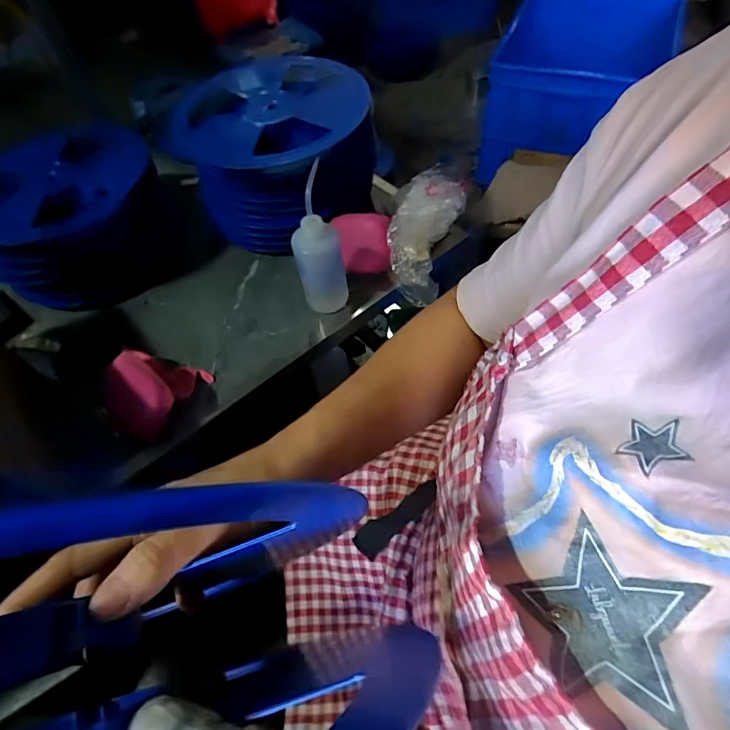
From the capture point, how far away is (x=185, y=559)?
19.5cm

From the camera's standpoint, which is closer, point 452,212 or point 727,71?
point 727,71

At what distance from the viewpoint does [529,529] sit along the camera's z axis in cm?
20.7

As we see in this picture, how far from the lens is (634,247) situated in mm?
193

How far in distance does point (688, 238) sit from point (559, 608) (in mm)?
160

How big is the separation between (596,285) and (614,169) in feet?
0.218

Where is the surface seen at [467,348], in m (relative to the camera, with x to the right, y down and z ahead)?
(0.078, -0.012, 0.345)

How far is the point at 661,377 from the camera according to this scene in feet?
0.607

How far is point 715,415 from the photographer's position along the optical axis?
0.545ft

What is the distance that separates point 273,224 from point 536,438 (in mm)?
668

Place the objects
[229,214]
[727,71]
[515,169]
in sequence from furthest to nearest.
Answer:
[515,169]
[229,214]
[727,71]

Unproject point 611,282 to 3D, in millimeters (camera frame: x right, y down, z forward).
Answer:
(108, -36, 200)

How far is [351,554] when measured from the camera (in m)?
0.514

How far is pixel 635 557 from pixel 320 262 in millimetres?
555

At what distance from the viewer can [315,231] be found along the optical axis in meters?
0.645

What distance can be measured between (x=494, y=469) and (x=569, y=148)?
1499 millimetres

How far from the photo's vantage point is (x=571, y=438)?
20.5cm

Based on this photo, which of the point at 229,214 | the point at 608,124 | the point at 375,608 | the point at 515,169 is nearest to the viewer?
the point at 608,124

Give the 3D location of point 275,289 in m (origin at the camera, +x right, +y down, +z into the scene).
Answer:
(-0.156, -0.132, 0.795)

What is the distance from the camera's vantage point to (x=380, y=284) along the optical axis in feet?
2.522

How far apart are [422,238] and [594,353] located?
606mm

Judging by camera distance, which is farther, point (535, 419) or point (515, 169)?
point (515, 169)

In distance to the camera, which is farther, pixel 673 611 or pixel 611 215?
pixel 611 215
